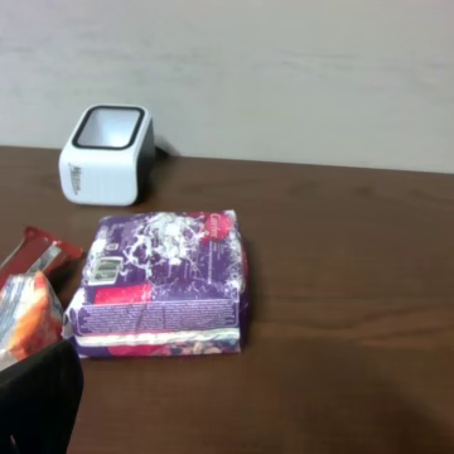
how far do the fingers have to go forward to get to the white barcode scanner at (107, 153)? Approx. 37.3 cm.
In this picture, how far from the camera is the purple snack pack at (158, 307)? Depth: 27.0 cm.
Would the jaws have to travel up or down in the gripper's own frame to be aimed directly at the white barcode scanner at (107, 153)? In gripper coordinates, the vertical direction toward the white barcode scanner at (107, 153) is down.
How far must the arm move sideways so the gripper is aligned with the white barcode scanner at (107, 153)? 19.3 cm left to line up with the white barcode scanner at (107, 153).
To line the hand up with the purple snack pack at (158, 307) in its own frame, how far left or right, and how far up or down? The alignment correction needed for the purple snack pack at (158, 307) in the gripper's own frame is 8.1 cm left and 9.0 cm down.
